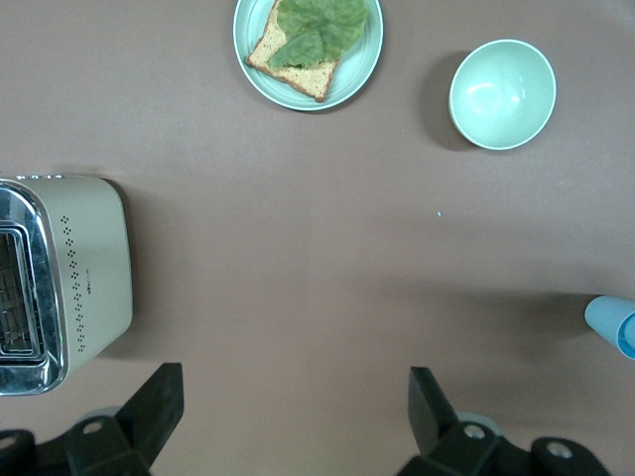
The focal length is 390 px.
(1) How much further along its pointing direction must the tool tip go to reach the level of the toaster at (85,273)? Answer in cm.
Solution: 30.4
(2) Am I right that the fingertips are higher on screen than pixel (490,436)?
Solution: yes
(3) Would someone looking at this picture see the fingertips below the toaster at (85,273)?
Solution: yes
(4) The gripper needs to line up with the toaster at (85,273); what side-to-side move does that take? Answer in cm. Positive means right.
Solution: -27.8
